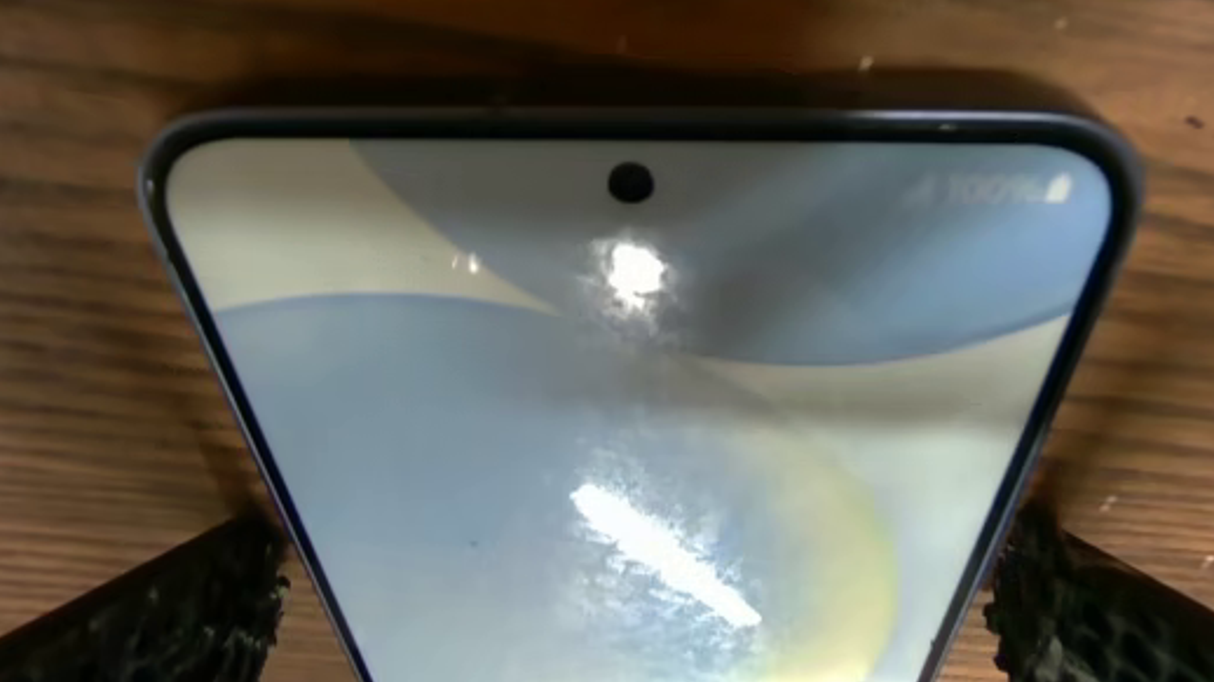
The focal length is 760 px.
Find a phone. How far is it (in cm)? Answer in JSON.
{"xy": [645, 355], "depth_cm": 6.7}
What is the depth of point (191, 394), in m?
0.080
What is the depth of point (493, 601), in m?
0.091
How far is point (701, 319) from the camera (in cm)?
6.4
